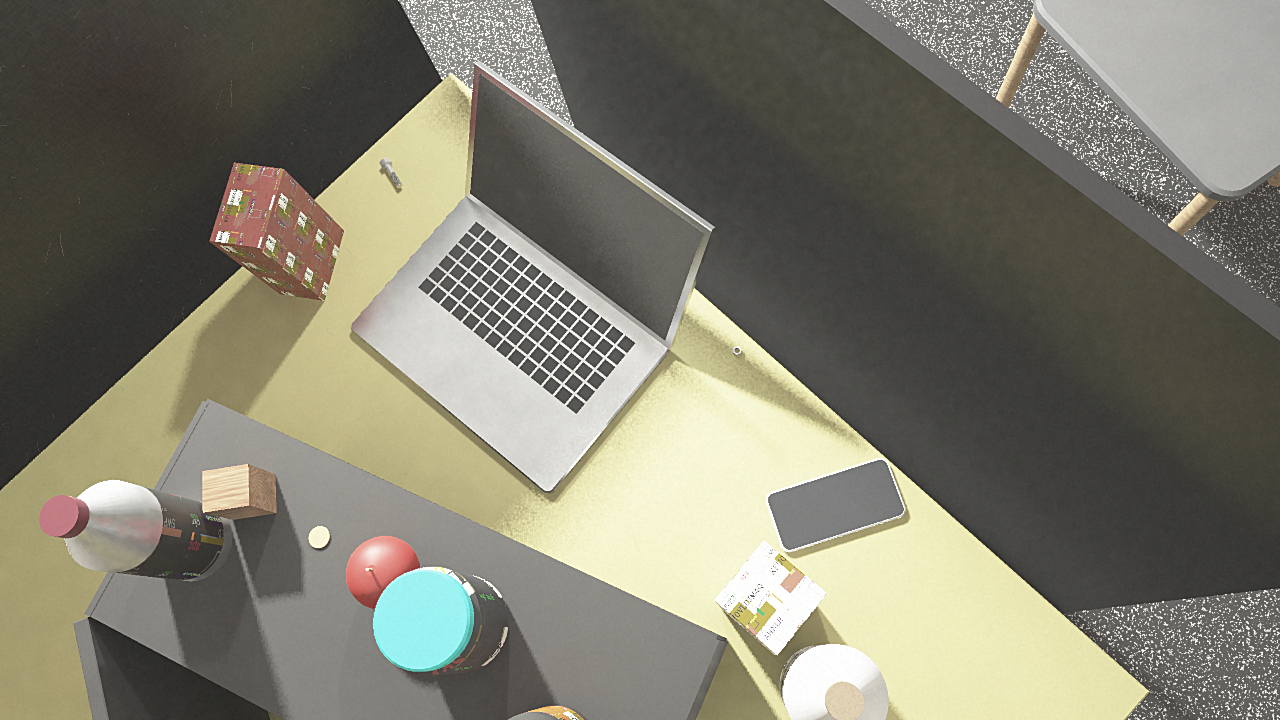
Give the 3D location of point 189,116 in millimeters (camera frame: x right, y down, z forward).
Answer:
(-532, -287, 1198)

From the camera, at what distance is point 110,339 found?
4.475 ft

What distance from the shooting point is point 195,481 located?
3.046 ft

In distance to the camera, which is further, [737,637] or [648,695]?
[737,637]

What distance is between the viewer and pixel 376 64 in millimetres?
1379

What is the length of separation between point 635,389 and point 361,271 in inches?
15.44

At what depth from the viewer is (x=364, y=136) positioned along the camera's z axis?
4.811 ft

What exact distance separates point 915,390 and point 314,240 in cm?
82.9

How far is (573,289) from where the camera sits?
1.25 meters

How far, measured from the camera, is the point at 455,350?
1.24 meters

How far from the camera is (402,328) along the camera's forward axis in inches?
49.55

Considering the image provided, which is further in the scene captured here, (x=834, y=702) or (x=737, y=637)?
(x=737, y=637)

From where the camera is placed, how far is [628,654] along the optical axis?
84.6 centimetres

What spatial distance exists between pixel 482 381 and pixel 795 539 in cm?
41.5

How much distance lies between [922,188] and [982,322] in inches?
7.95

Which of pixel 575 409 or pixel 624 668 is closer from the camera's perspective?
pixel 624 668

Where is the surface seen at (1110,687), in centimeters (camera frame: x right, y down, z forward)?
(49.7, 34.6, 107.3)
